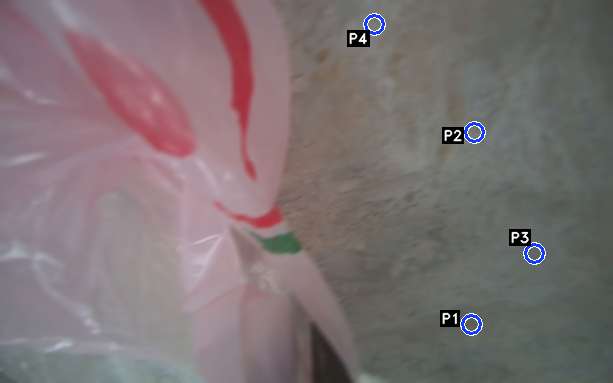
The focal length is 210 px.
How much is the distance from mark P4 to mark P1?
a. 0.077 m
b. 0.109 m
b
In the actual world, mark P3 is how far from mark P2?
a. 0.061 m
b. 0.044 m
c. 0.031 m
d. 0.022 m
b
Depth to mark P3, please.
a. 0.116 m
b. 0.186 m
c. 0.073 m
c
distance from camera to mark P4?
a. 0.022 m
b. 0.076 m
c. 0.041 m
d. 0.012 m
b
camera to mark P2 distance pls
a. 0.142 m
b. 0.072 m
b
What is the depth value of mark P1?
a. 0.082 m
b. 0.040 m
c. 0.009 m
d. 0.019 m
a
